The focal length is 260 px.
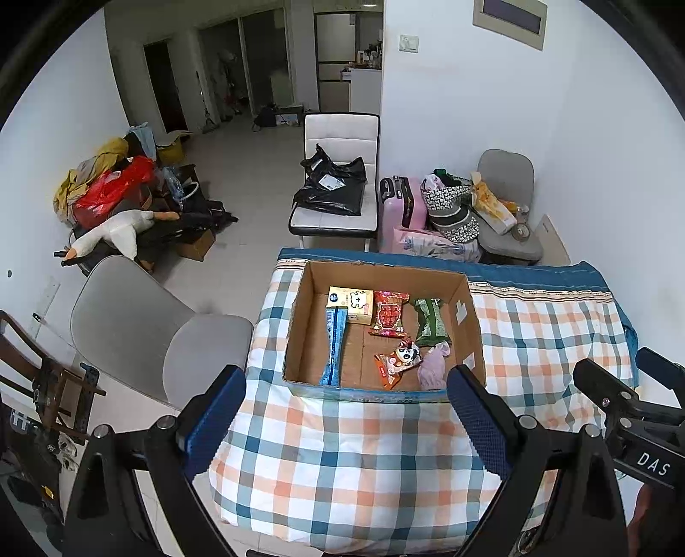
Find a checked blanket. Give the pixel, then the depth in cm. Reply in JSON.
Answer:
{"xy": [360, 462], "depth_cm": 38.9}

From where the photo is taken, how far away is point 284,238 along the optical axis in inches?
69.59

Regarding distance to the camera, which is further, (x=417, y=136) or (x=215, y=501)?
(x=417, y=136)

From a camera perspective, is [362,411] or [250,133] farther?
[250,133]

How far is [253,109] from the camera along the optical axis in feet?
11.21

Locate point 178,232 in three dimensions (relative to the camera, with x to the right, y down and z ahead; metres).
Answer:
(-1.222, -0.443, 1.634)

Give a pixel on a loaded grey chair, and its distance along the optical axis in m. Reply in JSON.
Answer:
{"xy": [508, 175], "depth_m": 1.158}

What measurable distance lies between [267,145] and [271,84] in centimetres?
150.9

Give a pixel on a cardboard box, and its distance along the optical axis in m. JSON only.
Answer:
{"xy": [468, 317], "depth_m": 0.481}

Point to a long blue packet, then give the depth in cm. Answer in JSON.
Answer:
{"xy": [335, 346], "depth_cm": 48.4}

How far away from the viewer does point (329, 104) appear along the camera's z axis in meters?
3.19

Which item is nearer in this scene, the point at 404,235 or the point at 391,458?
the point at 391,458

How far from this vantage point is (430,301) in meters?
0.53

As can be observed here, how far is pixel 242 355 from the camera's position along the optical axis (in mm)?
814

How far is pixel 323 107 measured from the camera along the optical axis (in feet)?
10.62

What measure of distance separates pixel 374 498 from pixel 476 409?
15.85 inches

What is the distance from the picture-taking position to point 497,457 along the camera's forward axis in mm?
61

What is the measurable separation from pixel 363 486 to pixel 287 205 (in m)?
1.99

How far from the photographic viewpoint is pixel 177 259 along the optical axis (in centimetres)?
169.3

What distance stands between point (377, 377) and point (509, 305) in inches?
15.53

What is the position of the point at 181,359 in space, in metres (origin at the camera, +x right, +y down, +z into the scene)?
(-0.593, 0.245, 0.808)

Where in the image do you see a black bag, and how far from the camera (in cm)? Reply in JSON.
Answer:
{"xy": [338, 184], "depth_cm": 127.5}

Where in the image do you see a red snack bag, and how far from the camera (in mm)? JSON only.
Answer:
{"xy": [388, 314], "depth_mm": 544}
